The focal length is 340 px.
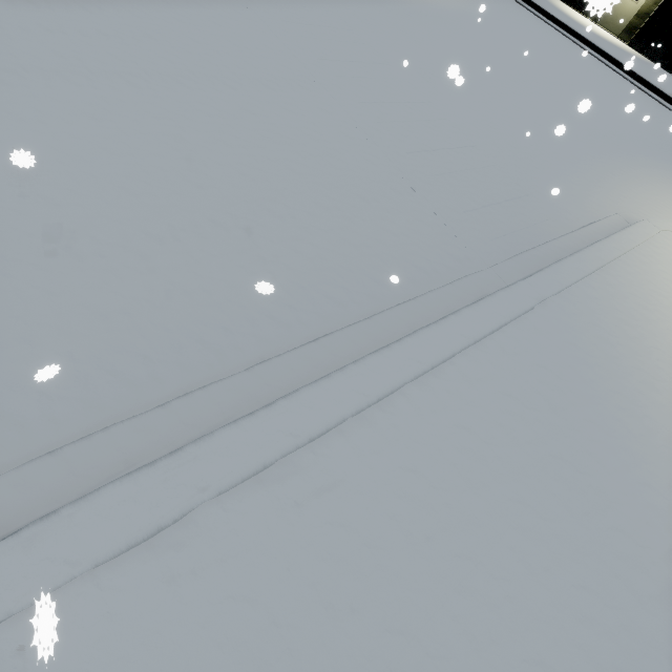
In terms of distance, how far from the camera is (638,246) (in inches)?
217

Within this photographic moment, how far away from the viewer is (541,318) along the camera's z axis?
376 cm

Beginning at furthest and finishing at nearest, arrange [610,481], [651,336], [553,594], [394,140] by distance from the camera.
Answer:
1. [394,140]
2. [651,336]
3. [610,481]
4. [553,594]

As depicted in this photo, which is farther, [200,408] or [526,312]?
[526,312]

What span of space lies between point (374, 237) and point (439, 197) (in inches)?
64.1

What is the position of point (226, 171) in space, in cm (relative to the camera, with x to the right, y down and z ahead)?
(-127, -191, 390)

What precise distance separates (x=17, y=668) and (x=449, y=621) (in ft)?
7.09

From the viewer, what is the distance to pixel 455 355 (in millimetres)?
3117

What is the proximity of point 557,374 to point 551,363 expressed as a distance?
0.38 feet

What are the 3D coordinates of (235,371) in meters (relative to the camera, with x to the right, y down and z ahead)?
(-0.81, 0.28, 2.70)

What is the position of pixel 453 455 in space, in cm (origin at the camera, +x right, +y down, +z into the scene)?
(90, 92, 258)

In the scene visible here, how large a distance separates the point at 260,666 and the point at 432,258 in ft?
12.9

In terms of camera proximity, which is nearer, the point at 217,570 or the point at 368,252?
the point at 217,570

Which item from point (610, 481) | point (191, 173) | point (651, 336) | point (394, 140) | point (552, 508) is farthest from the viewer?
point (394, 140)

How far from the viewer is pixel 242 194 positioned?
3.78m

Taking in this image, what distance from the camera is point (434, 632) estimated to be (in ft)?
6.46

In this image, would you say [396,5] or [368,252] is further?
[396,5]

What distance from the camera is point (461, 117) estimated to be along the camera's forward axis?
22.4 ft

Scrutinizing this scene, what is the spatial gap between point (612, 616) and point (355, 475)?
2020mm

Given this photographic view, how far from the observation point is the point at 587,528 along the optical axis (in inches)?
102

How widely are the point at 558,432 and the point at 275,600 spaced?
2658 millimetres

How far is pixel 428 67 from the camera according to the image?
25.4 ft

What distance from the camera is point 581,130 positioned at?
8656mm
